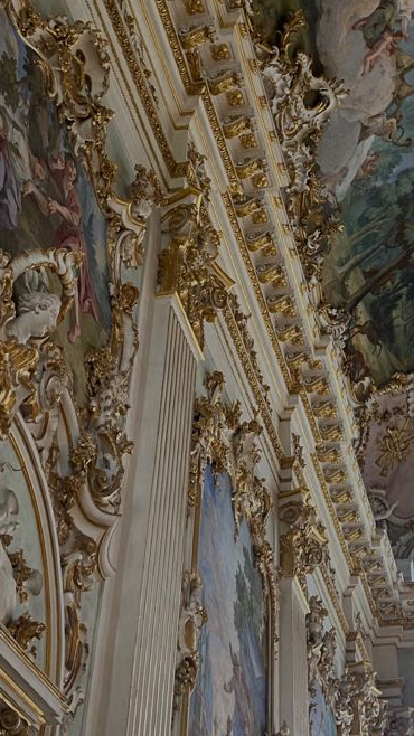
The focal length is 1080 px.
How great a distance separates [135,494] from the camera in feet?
22.3

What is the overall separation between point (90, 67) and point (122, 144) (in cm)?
85

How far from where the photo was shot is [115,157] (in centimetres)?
759

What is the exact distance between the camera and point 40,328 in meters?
5.42

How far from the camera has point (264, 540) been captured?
11.1 m

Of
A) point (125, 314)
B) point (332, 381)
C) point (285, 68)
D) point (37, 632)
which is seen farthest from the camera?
point (332, 381)

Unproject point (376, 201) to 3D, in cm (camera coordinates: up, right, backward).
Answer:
(226, 230, -1451)

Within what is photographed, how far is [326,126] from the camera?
12.5 m

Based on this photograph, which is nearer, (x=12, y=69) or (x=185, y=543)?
(x=12, y=69)

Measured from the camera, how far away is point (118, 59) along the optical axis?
771cm

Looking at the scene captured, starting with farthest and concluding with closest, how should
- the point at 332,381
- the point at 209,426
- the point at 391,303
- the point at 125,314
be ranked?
the point at 391,303 > the point at 332,381 > the point at 209,426 > the point at 125,314

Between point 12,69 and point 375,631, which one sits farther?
point 375,631

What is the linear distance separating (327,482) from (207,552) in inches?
244

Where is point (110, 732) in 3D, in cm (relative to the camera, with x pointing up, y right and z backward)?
(-192, -51, -587)

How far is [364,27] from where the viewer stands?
1206cm

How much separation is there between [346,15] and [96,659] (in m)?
8.20

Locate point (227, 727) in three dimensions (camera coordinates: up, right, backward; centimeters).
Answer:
(-281, 17, -866)

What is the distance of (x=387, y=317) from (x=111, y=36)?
1001cm

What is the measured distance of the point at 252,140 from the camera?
984cm

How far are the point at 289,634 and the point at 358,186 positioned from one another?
19.1 ft

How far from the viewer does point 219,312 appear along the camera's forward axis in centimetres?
1004

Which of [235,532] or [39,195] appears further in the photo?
[235,532]

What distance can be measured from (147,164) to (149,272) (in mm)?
882
